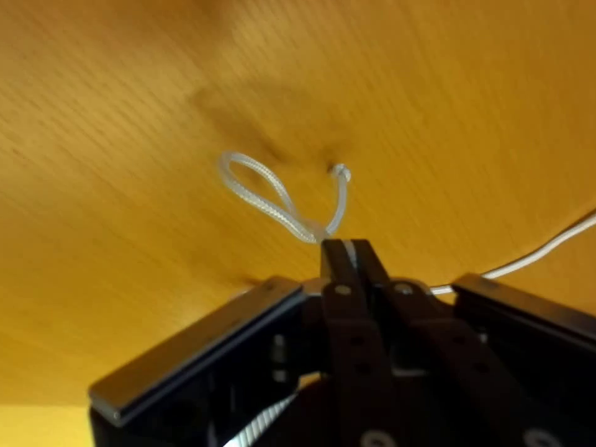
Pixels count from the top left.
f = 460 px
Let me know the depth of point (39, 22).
8.3 in
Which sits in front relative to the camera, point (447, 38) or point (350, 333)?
point (350, 333)
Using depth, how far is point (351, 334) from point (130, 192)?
8.3 in
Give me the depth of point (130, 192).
10.7 in
